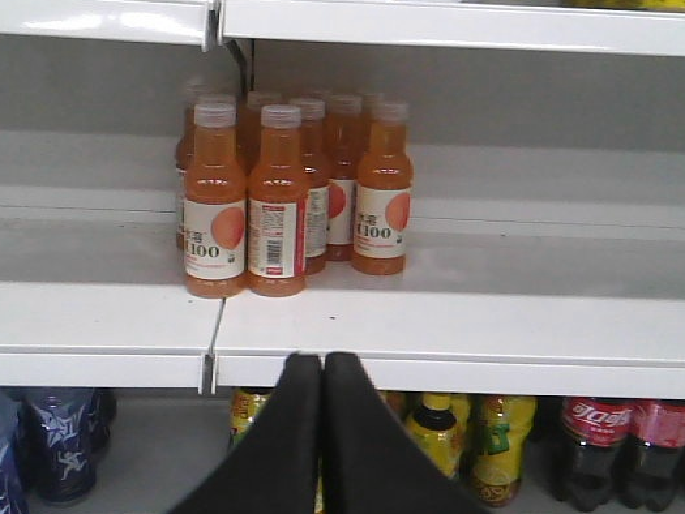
For my depth test, please say which of the surface at [428, 510] and the surface at [35, 30] is the farther object.
Answer:
The farther one is the surface at [35, 30].
Give me the range from the camera to the surface at [294, 24].
Answer:
Approximately 46.2 cm.
Taking depth into account, what's the distance between the surface at [294, 24] and the surface at [215, 118]?
Answer:
17.6 cm
From the camera, how far is the surface at [116, 373]?
Answer:
About 56.6 cm.
distance from camera to the surface at [265, 240]?
Answer:
Estimated at 65.7 cm.
What's the distance from my viewpoint to the surface at [264, 380]?
Answer:
58.1 cm.
is the surface at [215, 118] further away than 100 cm from cam
Answer:
no
